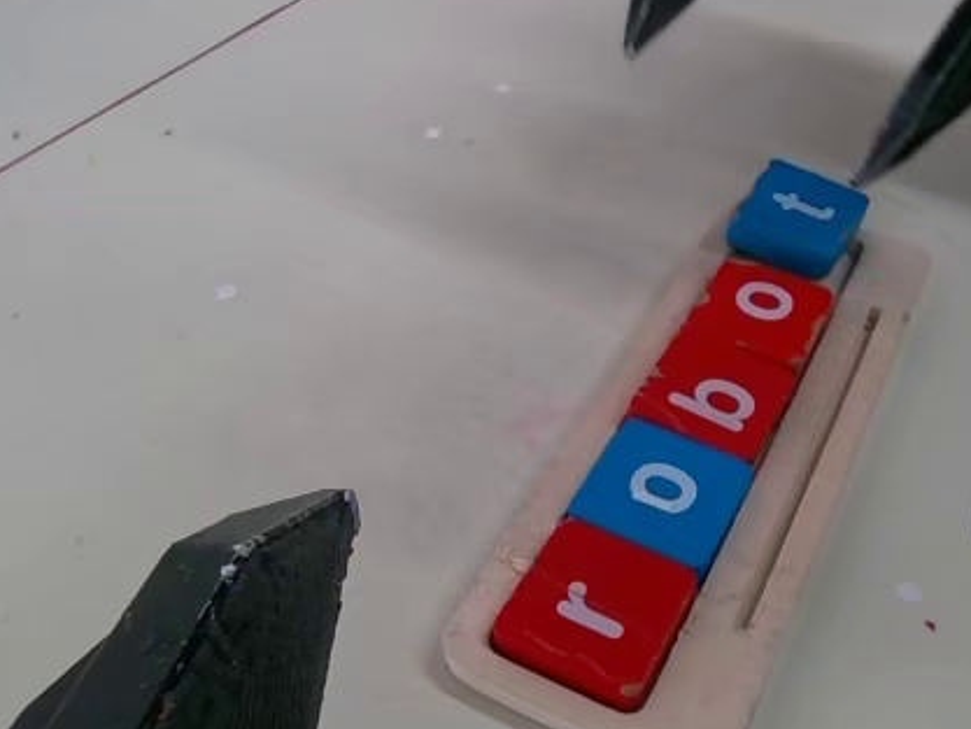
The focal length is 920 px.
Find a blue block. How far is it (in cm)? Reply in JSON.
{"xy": [667, 492], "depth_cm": 19.8}
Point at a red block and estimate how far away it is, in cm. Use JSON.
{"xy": [594, 616], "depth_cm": 17.9}
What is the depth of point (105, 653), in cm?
6.6
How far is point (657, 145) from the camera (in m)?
0.291
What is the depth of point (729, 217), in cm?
27.1
